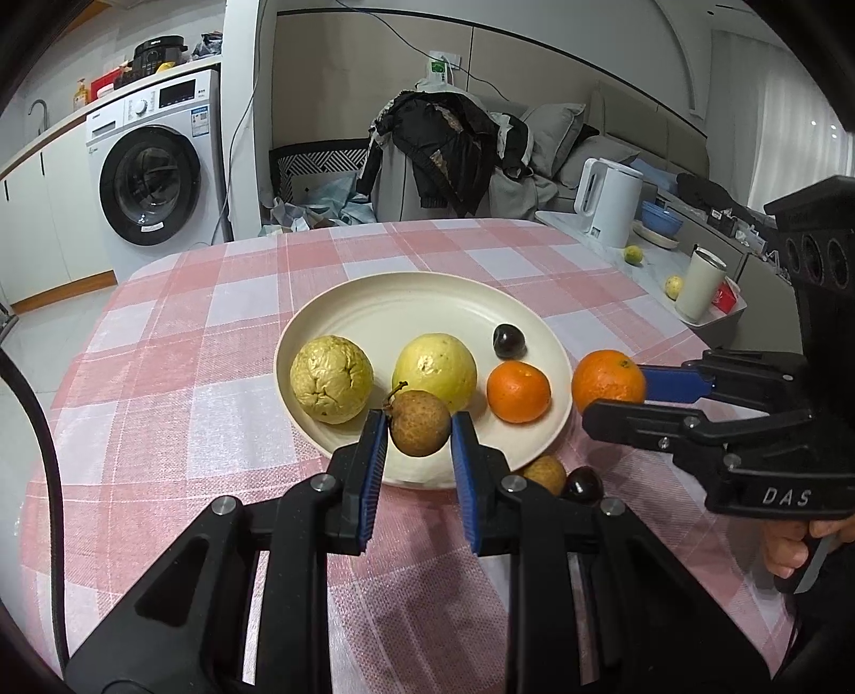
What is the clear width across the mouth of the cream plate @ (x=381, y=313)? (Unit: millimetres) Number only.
188
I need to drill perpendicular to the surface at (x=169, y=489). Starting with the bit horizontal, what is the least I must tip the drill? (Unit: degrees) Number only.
90
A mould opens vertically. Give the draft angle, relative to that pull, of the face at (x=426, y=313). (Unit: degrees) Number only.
83
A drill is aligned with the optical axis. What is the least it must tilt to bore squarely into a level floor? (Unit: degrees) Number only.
49
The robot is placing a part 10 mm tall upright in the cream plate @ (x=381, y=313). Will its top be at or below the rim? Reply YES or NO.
YES
